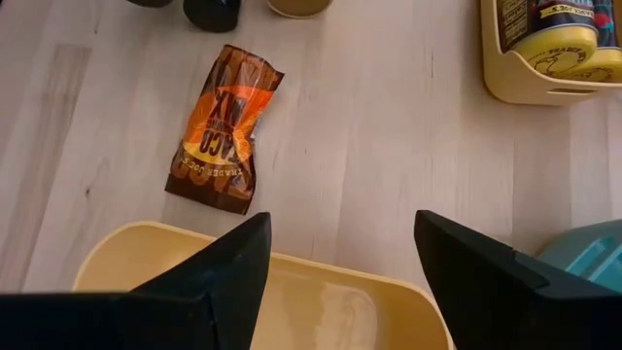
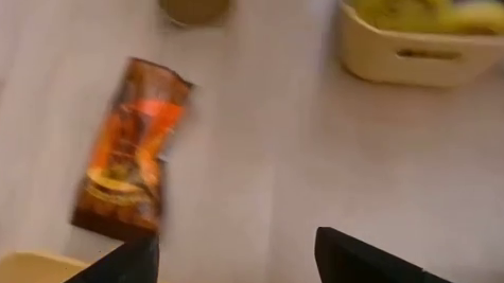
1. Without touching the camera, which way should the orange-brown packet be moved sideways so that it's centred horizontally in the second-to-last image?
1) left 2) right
2
